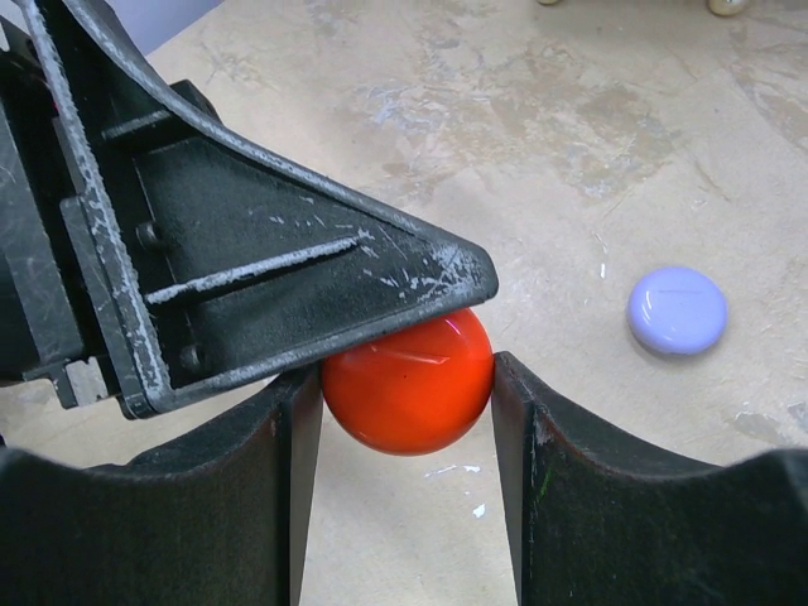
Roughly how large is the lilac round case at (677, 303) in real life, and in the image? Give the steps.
Real size ~ 4.9 cm
Edges: (677, 267), (677, 354)
Size in the image = 354 - 267 = 87 px
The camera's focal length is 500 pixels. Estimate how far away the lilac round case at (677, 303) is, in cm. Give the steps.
Distance = focal length * real size / size in the image = 500 * 4.9 / 87 = 28.2 cm
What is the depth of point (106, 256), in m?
0.10
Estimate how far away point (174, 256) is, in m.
0.12
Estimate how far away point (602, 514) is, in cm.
6.2
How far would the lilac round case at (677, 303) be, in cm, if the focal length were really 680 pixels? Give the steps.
Distance = focal length * real size / size in the image = 680 * 4.9 / 87 = 38.3 cm
